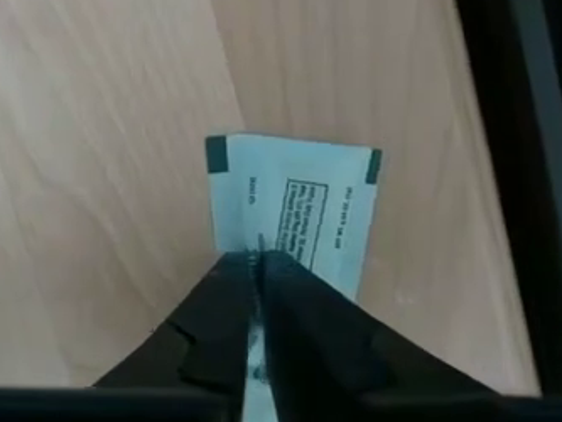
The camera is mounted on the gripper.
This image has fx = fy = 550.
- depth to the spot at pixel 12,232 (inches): 3.2
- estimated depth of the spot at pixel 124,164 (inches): 3.3
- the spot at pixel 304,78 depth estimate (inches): 3.5
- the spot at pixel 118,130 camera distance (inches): 3.2
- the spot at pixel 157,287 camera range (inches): 3.6
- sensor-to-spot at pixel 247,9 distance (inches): 3.3
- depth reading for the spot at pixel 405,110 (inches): 3.7
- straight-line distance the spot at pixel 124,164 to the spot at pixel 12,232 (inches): 0.8
